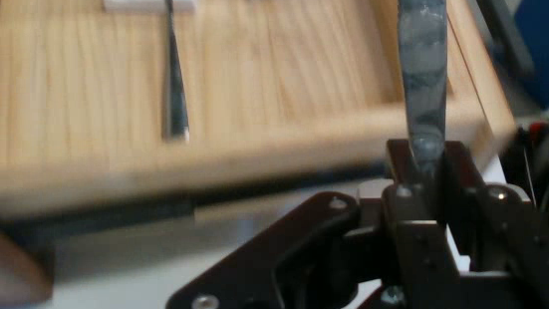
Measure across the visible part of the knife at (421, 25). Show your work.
Real size ≈ 1.3 cm
Endpoints: (399, 25), (445, 25)
Apparent size = 445 - 399 = 46 px
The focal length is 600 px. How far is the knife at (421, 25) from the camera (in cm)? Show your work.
Distance = focal length × real size / apparent size = 600 × 1.3 / 46 = 17.0 cm
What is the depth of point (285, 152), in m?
0.379
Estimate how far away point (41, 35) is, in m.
0.499
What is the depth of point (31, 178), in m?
0.344
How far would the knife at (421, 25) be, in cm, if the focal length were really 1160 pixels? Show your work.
Distance = focal length × real size / apparent size = 1160 × 1.3 / 46 = 32.8 cm
